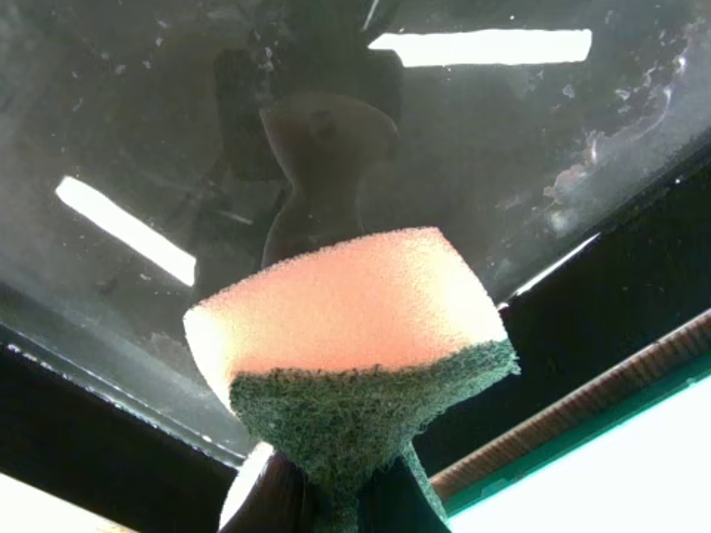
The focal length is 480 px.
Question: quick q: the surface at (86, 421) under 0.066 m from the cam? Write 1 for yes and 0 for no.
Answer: 0

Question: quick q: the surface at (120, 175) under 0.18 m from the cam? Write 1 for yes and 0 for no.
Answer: 1

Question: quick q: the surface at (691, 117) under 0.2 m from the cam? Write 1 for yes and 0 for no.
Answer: 1

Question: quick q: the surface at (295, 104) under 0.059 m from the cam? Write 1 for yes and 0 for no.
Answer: 0

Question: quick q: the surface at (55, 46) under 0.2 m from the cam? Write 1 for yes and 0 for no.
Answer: 1

